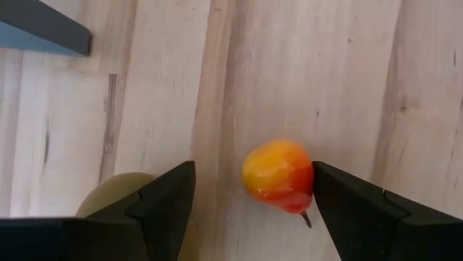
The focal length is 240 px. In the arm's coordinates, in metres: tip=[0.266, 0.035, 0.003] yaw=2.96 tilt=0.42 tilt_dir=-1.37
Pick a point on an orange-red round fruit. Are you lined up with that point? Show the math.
Orange-red round fruit: at (277, 166)
Going straight down, the gripper lands at: (255, 173)
Gap right in the image ≈ 0.010 m
Gap up in the image ≈ 0.005 m
Image right, in the arm's axes = (cos(yaw), sin(yaw)) = (cos(2.96), sin(2.96)) = (-0.984, 0.181)
Image up, in the arm's axes = (-sin(yaw), cos(yaw)) = (-0.181, -0.984)
Move = gap right · image right + gap up · image up = 0.010 · (-0.984, 0.181) + 0.005 · (-0.181, -0.984) = (-0.011, -0.003) m
New position = tip + move = (0.266, 0.035) + (-0.011, -0.003) = (0.255, 0.032) m
Length of the move = √((-0.011)² + (-0.003)²) = 0.011 m
Lined up (within 0.02 m)? 0.011 < 0.02, so yes
